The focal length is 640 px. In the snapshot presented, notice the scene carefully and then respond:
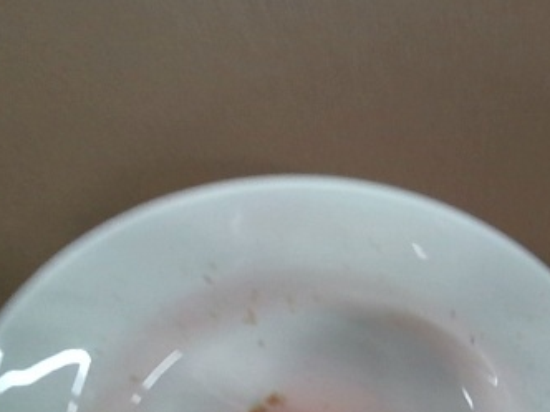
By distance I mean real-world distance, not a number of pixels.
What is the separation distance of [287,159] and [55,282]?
81 millimetres

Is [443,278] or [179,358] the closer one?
[443,278]

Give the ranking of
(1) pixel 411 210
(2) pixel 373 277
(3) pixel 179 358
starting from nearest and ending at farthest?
(1) pixel 411 210, (2) pixel 373 277, (3) pixel 179 358

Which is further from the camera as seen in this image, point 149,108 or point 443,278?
point 149,108

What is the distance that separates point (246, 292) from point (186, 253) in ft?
0.081

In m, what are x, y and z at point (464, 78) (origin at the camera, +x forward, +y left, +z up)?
(0.206, -0.062, 0.041)

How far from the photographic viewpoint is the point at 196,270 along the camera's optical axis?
8.13 inches

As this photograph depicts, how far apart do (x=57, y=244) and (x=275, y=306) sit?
0.256 feet

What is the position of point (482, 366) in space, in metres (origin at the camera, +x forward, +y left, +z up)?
(0.209, -0.071, -0.055)

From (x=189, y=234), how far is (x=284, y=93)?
56mm

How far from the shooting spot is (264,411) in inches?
8.96

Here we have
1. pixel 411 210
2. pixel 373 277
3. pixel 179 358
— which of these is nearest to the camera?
pixel 411 210

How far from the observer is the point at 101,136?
0.220 m

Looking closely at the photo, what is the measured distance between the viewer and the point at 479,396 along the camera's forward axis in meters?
0.215

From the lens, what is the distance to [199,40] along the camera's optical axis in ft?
0.696

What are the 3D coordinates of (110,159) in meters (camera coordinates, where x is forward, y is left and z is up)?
(0.222, 0.054, 0.015)

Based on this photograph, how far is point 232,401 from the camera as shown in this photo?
22.8 cm

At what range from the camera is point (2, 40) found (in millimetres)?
217

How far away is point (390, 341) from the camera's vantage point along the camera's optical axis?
21.6cm

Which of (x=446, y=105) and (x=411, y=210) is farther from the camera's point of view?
(x=446, y=105)

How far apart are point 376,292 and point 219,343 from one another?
0.058 metres

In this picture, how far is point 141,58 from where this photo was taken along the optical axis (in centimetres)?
21.5

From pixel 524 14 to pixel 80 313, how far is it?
0.169 m
